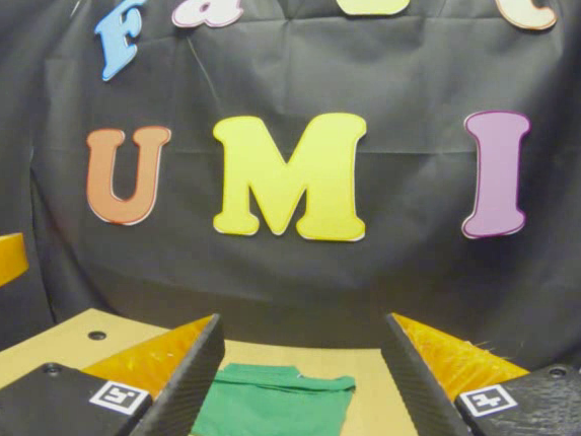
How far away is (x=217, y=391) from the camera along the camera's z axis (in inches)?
22.68

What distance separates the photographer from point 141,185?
78.1 centimetres

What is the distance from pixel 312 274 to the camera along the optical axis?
701mm

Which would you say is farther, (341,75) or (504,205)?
(341,75)

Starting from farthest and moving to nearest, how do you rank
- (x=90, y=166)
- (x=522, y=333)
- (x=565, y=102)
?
(x=90, y=166)
(x=522, y=333)
(x=565, y=102)

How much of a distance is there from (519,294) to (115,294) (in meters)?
1.07

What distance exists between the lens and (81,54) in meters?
0.83

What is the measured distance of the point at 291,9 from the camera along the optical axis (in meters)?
0.69

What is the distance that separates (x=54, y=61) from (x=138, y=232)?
838mm

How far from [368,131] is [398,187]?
15.1cm

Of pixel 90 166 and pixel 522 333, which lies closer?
pixel 522 333

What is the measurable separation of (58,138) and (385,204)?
101.0 cm

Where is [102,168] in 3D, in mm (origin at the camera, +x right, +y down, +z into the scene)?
(-542, -143, 809)

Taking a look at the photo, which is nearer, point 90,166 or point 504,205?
point 504,205

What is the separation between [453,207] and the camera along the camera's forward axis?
0.61 m

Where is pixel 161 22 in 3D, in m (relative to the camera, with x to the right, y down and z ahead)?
(-0.418, -0.671, 0.776)

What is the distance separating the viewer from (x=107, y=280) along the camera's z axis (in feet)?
2.70

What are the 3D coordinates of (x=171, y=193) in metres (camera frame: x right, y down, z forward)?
(-0.295, -0.064, 0.765)

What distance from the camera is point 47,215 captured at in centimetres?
85.2

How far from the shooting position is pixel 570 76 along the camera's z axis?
1.602 ft

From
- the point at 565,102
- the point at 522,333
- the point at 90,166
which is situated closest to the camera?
the point at 565,102

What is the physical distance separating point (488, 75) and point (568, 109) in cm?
23.2

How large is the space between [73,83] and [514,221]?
4.469ft
